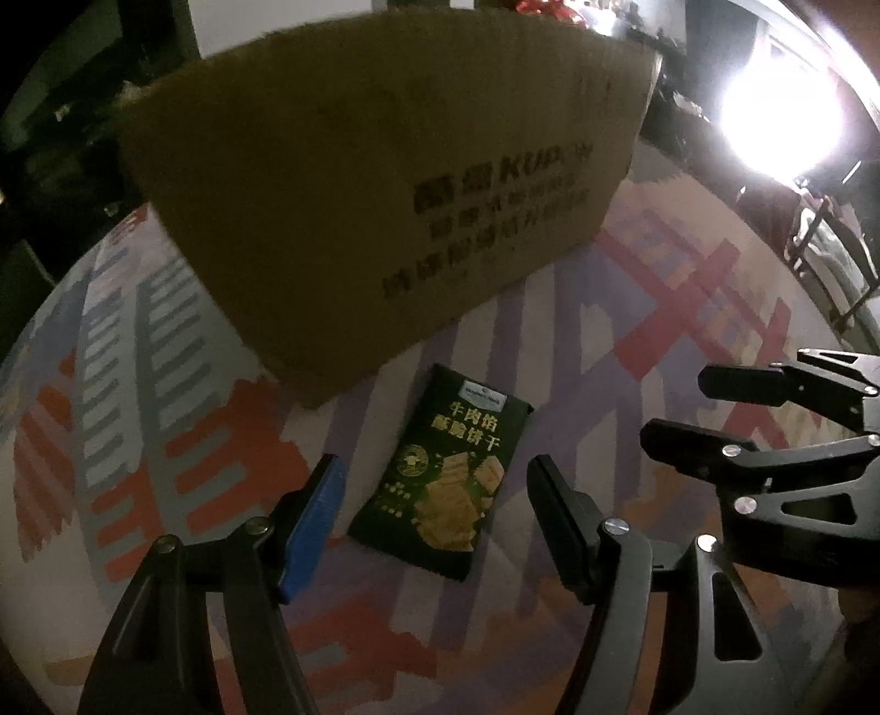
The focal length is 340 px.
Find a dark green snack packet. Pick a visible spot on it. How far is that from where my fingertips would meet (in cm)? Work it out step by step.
Where the fingertips would meet: at (435, 462), depth ≈ 13.1 cm
Dark green snack packet: at (447, 476), depth ≈ 13.4 cm
Forward = object depth − fingertip depth = 13.4 − 13.1 = 0.3 cm
Right of the fingertips ≈ 0.5 cm
Down from the fingertips ≈ 0.7 cm
Distance = √(forward² + right² + down²) = √(0.3² + 0.5² + 0.7²) = 0.9 cm
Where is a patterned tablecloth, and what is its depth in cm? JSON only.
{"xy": [632, 307], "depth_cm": 19.0}
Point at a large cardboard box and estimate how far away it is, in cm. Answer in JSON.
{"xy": [384, 182], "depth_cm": 8.3}
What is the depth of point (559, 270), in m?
0.203
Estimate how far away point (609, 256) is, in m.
0.212
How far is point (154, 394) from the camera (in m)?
0.163
